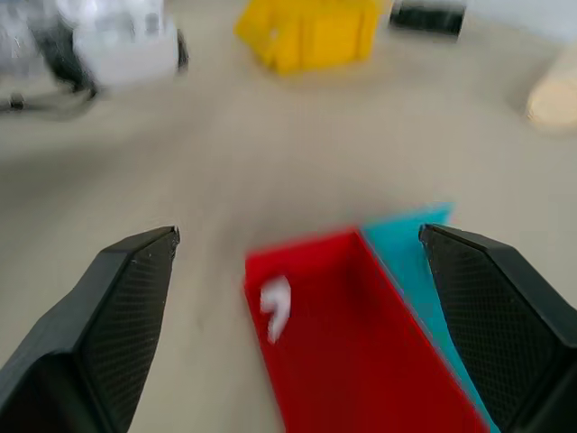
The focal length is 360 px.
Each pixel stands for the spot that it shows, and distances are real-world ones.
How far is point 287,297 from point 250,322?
28 mm

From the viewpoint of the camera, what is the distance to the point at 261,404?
18.1 cm

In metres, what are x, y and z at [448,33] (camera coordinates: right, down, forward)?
(0.279, -0.307, 0.594)

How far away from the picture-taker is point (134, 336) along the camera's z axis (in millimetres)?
71

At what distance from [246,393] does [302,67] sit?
40.1 cm

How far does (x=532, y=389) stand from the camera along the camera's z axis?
6.0cm

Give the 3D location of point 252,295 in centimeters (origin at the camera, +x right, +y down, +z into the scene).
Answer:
(-1.9, 5.0, 22.2)

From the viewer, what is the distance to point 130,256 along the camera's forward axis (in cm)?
7.4

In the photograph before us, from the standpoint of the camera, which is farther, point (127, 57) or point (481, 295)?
point (127, 57)

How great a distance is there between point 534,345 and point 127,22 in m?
0.22

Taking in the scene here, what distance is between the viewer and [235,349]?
204 millimetres

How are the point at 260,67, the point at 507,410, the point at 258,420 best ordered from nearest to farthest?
the point at 507,410, the point at 258,420, the point at 260,67

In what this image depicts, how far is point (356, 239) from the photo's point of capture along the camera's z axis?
21.7cm

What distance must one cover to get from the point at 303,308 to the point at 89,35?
19.1cm

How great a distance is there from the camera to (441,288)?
0.306ft

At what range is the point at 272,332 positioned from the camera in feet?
0.68

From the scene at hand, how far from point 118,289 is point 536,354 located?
75mm

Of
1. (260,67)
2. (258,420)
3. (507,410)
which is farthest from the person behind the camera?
(260,67)

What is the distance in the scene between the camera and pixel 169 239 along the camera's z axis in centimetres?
9.9

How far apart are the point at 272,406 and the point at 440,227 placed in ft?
0.44

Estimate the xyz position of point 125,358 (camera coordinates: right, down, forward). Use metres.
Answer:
(-0.030, 0.027, 0.067)

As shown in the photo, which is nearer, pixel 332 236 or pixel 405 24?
pixel 332 236

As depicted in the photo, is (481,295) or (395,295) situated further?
(395,295)
